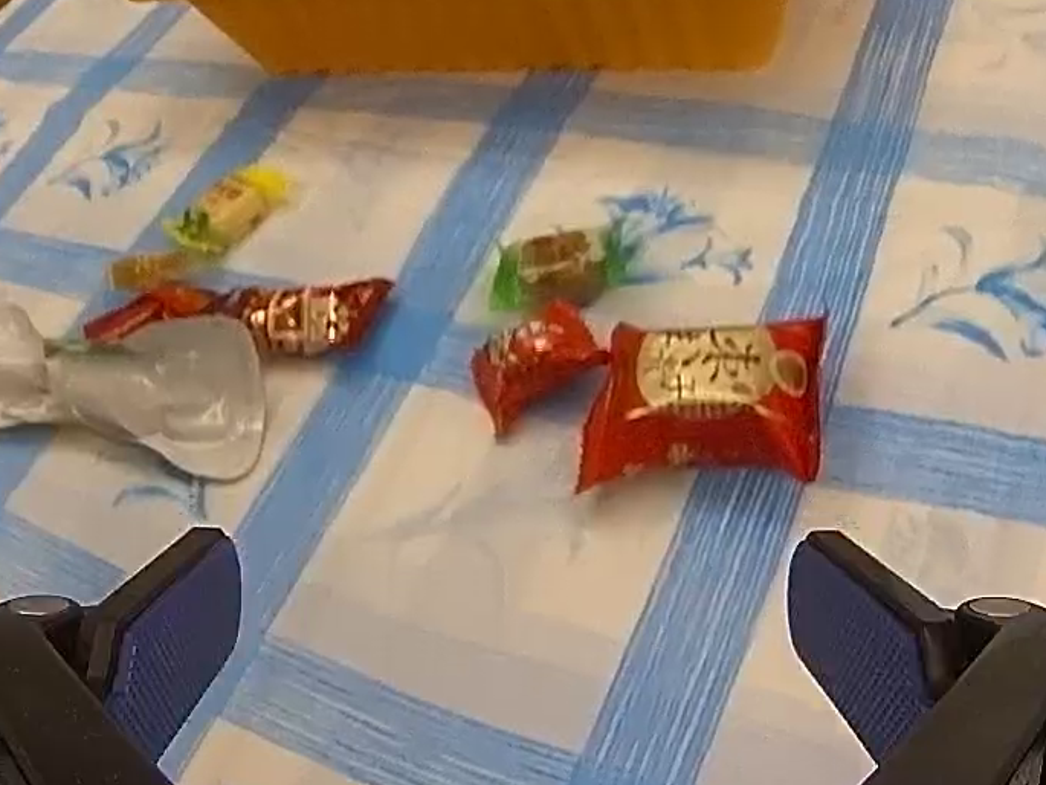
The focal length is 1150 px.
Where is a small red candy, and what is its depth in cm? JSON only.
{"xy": [683, 394], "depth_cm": 27.9}
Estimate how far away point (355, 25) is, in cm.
43.1
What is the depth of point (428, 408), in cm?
33.4
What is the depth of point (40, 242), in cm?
44.6
